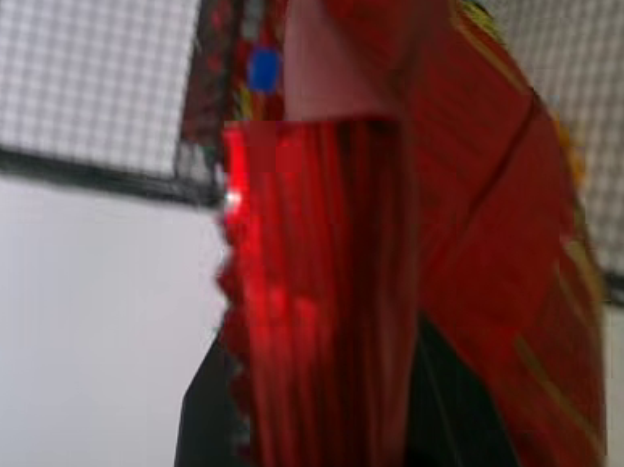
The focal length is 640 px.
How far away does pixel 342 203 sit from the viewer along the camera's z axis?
0.06m

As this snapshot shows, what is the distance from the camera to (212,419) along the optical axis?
7.0 cm

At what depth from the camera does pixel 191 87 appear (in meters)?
0.48

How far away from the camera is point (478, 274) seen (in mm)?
111

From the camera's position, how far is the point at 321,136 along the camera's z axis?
6.1 centimetres

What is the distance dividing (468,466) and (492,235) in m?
0.06

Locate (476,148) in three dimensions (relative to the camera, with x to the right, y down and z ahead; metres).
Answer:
(0.031, -0.016, 0.125)

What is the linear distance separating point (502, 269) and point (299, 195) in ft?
0.21

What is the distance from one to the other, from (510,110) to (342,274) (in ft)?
0.29

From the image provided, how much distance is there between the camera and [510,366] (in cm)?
11.0

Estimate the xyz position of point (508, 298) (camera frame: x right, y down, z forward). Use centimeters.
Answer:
(3.4, 1.1, 11.4)

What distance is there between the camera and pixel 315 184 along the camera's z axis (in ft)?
0.20

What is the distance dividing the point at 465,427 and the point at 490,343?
0.04 metres

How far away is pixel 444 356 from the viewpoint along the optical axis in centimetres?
7.9

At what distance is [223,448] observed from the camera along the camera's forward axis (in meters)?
0.07

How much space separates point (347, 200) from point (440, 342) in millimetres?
29

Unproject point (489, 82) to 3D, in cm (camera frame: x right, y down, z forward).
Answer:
(3.7, -3.2, 13.5)

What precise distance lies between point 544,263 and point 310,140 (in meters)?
0.08
